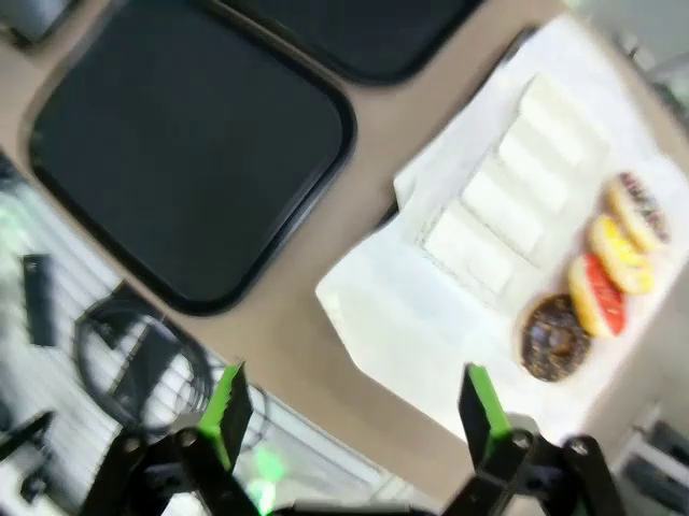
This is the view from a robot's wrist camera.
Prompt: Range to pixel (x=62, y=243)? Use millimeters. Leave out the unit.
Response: 432

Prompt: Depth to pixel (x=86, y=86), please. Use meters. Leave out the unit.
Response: 0.275

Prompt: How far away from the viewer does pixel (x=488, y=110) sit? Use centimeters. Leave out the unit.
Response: 27.5

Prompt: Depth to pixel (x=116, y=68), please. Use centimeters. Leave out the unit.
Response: 27.4

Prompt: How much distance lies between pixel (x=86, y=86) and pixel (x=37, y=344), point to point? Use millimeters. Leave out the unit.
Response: 397

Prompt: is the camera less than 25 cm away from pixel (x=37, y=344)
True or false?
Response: false

